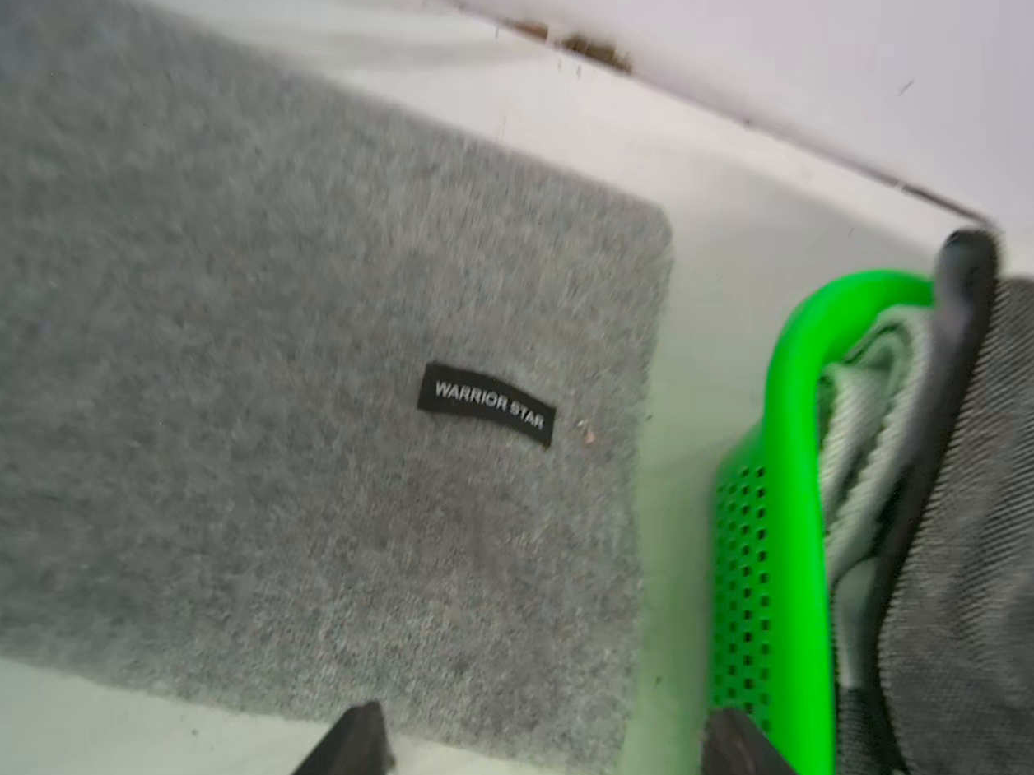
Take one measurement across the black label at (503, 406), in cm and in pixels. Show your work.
Actual size ≈ 5.1 cm
Endpoints: (421, 382), (553, 421)
Size in the image = √((553 − 421)² + (421 − 382)²) = 138 px
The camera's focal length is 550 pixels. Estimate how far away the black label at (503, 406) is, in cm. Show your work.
Depth = focal length × actual size ÷ size in the image = 550 × 5.1 ÷ 138 = 20.3 cm
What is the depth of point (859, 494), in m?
0.191
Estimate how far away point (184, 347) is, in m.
0.186
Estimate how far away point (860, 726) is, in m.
0.167
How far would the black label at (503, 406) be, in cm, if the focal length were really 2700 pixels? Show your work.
Depth = focal length × actual size ÷ size in the image = 2700 × 5.1 ÷ 138 = 99.8 cm
